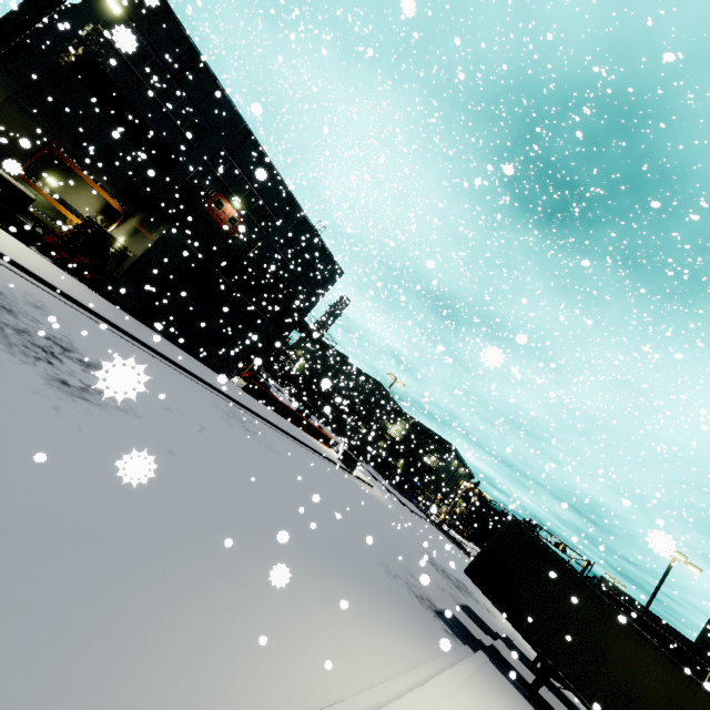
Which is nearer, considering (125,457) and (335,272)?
(125,457)

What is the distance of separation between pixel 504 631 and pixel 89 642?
74.7 ft

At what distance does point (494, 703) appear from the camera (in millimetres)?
8750

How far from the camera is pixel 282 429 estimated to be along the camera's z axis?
2348cm

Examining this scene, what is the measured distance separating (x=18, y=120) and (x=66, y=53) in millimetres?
4418

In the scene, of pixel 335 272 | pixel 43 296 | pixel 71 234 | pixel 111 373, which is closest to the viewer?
pixel 111 373

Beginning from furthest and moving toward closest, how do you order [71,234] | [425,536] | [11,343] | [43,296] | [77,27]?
[425,536]
[77,27]
[71,234]
[43,296]
[11,343]

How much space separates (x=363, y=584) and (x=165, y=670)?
760cm

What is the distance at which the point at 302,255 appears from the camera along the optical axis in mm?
33812

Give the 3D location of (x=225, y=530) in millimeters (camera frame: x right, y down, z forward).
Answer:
(-2604, 3543, 7152)

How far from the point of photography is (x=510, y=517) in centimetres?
1352

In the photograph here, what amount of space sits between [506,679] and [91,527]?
1327cm

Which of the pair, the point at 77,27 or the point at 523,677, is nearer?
the point at 523,677

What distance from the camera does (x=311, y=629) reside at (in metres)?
6.32

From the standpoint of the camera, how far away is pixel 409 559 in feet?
59.5

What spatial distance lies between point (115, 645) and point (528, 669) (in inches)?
705

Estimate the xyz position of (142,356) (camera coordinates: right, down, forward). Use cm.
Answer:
(-864, 7, 1445)

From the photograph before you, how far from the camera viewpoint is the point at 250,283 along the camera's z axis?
103ft

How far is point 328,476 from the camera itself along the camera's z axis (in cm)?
2231

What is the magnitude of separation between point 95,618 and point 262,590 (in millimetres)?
3173

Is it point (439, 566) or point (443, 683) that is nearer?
point (443, 683)

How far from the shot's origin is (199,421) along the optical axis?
12398 mm

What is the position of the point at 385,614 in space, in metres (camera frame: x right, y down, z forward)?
(0.81, 6.90, 9.46)
